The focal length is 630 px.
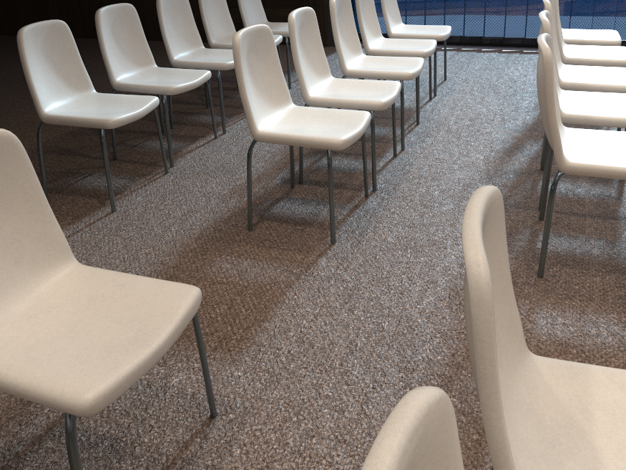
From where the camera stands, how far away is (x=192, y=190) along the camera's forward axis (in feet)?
11.1

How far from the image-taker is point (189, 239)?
9.51 feet

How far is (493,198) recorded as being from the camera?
1132 mm

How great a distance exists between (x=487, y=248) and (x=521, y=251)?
5.25 feet

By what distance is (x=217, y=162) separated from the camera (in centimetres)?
373

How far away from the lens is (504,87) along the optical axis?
495 centimetres

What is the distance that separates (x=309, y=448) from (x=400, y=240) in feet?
3.94

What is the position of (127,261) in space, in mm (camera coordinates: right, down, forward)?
(-793, 110, 2747)

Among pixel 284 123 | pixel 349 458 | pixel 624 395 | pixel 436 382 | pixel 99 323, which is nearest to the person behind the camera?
pixel 624 395

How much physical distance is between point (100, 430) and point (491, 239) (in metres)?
1.31

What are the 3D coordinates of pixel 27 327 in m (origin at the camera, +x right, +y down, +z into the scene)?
(-0.69, 0.22, 1.58)

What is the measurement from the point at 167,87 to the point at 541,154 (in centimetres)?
215

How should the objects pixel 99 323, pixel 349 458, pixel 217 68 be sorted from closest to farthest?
pixel 99 323 < pixel 349 458 < pixel 217 68

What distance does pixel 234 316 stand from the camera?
7.77 ft

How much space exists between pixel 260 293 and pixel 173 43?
2.41 meters

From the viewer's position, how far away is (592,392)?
1.29 metres

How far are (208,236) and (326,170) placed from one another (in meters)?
0.91

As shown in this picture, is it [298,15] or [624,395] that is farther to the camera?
[298,15]

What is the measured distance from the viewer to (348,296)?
2.44 metres

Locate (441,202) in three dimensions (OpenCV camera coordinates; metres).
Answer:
(0.64, -0.16, 3.13)

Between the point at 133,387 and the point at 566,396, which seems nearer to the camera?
the point at 566,396

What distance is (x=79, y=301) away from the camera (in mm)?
1668

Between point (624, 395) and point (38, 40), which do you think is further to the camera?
point (38, 40)
